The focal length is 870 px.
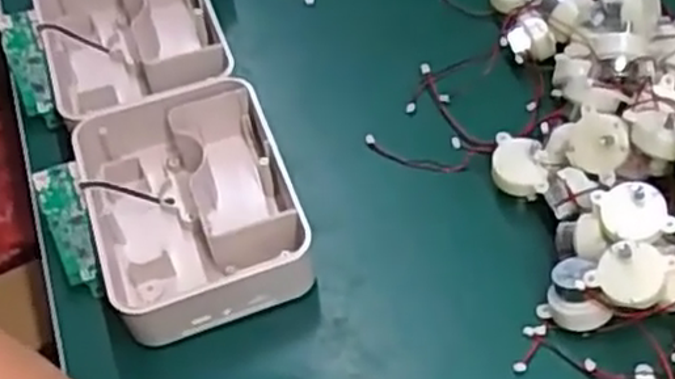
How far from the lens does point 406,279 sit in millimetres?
472

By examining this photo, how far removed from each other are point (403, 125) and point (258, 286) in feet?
0.485

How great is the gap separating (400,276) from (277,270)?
73 millimetres

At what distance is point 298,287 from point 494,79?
186 millimetres

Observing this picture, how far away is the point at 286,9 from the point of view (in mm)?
604

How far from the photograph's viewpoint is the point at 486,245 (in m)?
0.480

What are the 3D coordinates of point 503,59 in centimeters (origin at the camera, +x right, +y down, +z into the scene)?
(10.6, -8.2, 53.9)

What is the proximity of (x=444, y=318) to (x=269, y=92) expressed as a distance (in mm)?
201

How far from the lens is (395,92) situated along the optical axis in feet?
1.769

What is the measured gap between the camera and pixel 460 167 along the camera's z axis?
50.2 centimetres

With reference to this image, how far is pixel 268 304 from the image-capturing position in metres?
0.452

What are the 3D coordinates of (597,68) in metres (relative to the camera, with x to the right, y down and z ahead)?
(0.152, -0.070, 0.492)

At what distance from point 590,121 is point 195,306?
0.734 ft

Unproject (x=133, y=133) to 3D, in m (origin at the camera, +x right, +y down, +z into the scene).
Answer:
(-0.112, -0.032, 0.496)

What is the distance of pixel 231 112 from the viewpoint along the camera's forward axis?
500 millimetres

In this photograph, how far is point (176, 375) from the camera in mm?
447

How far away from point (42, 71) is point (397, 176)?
0.221 m

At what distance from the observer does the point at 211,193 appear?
48.7 cm
